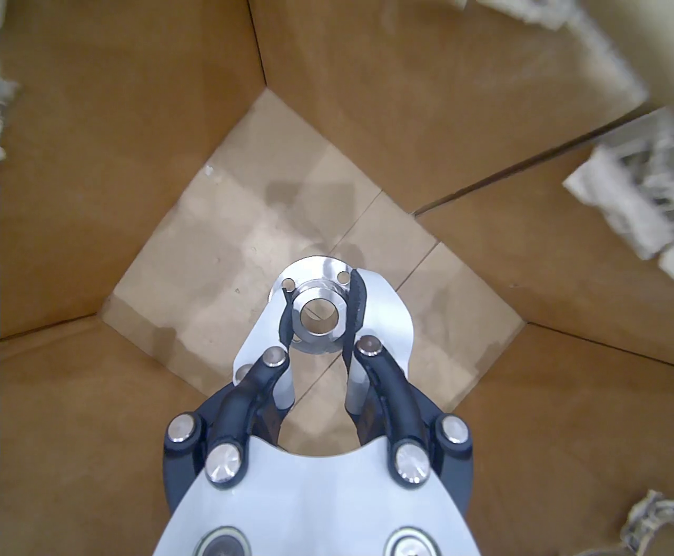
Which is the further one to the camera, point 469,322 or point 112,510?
point 469,322

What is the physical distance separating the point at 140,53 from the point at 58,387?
174 mm

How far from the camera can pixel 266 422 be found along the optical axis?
75mm

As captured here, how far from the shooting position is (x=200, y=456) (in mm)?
66

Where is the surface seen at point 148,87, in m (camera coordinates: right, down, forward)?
(-0.079, -0.089, 0.108)

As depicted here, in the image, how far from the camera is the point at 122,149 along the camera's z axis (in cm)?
12.1

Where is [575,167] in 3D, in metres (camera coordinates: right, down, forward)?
(0.085, -0.039, 0.076)

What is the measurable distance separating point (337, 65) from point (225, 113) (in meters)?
0.09

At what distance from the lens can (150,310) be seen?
208 mm

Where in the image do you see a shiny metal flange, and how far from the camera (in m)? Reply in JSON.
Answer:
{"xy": [314, 272], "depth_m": 0.128}

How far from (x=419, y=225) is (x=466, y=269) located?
0.188 ft

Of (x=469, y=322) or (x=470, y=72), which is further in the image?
(x=469, y=322)

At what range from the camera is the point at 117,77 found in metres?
0.09

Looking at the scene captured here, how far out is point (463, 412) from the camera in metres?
0.22

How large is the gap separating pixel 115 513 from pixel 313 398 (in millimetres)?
141

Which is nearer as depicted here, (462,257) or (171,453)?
(171,453)

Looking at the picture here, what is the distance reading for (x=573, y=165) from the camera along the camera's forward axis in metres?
0.08

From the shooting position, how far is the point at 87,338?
180mm
